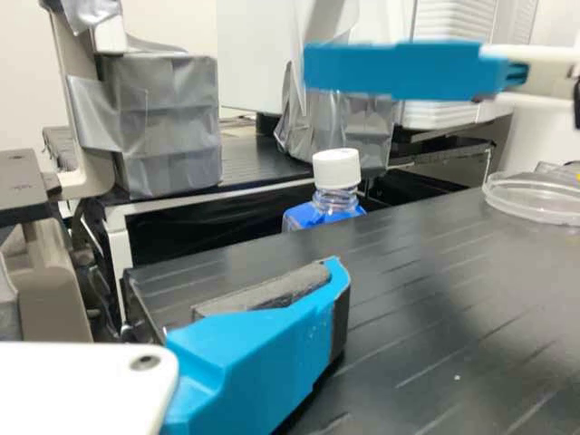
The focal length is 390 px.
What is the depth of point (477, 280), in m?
0.22
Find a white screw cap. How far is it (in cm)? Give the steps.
Pixel: (337, 167)
Endpoints: (313, 171), (359, 166)
Size in pixels = √((359 − 313)² + (171 − 166)²) = 46 px
True size ≈ 3.8 cm
Distance = focal length × true size / size in pixels = 390 × 3.8 / 46 = 32.2 cm
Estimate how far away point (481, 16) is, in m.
0.48
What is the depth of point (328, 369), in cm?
15.3
